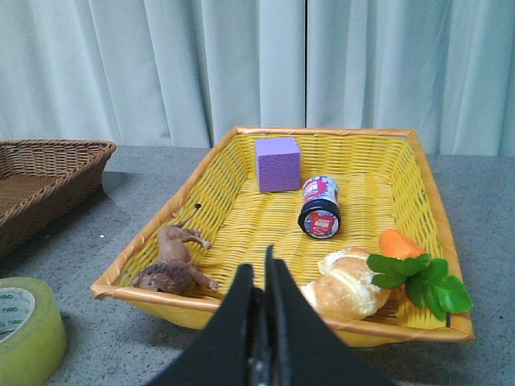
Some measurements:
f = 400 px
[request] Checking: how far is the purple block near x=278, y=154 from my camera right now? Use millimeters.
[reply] 547 millimeters.
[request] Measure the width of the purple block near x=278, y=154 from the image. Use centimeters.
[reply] 6.2 centimeters.
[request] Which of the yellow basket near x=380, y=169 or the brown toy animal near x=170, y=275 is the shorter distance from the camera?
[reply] The brown toy animal.
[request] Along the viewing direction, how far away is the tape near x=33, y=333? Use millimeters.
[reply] 314 millimeters.
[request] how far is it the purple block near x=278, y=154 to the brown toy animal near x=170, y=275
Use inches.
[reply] 9.9 inches.
